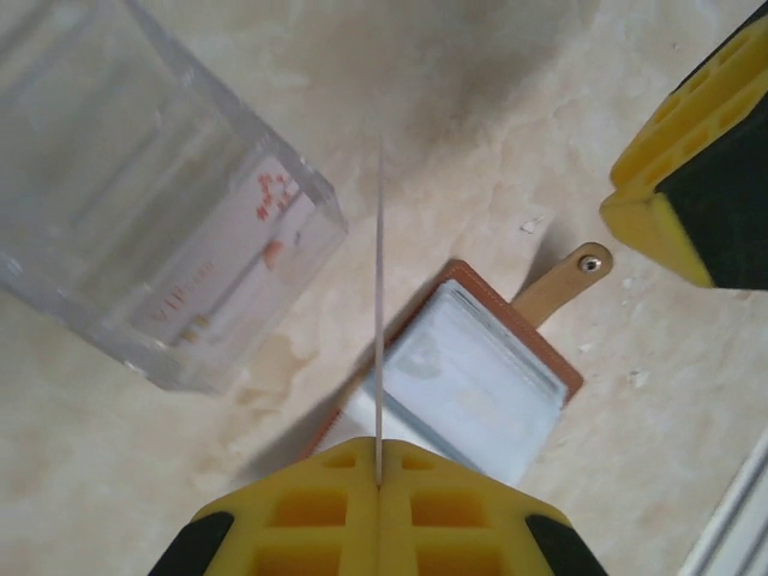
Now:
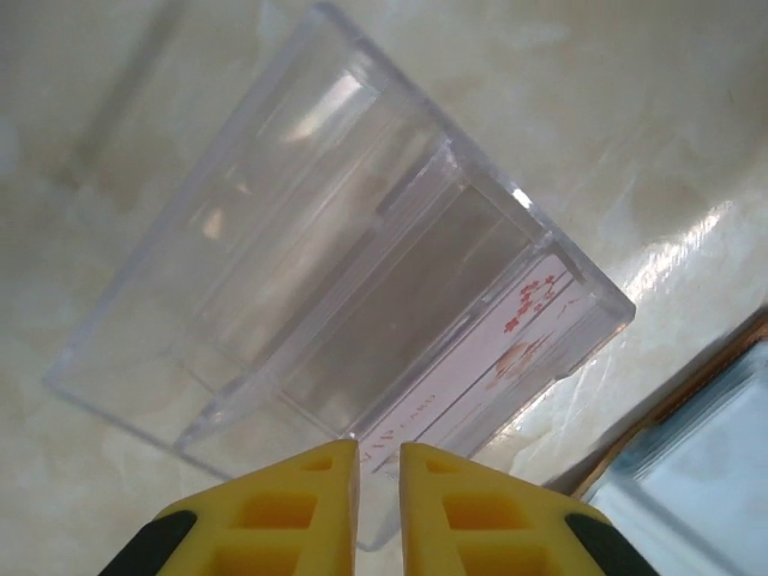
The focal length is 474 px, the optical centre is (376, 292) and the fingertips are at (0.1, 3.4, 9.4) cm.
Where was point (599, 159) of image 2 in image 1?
[334, 154]
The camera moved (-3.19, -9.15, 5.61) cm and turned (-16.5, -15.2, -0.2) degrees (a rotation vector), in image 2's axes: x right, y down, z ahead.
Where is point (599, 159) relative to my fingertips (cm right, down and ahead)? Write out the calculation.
Same point in image 1: (334, 154)
Lens distortion: small
With the camera's turn undone = (334, 154) rotated by (16.5, 15.2, 0.2) degrees = (466, -16)
Parallax in y = -16 - 159 = -175 px
Pixels from centre = -16 - 292 = -308 px
Depth = (focal length · move down - pixels from centre · move ahead) / parallax = (474 · (-9.15) - (-308) · 5.61) / (-175) = (-4337.1 - (-1727.88)) / (-175) = -2609.22 / (-175) = 14.9 cm
Right of the camera = (x - centre x) · depth / focal length = (599 - 376) · 14.9 / 474 = 7.0 cm
Down from the camera = (y - centre y) · depth / focal length = (159 - 292) · 14.9 / 474 = -4.2 cm
From the fingertips = (right, down, depth) - fingertips = (7.0, -4.2, 14.9) - (0.1, 3.4, 9.4) = (6.9, -7.6, 5.5) cm
Would closing now pinch that exact spot? no
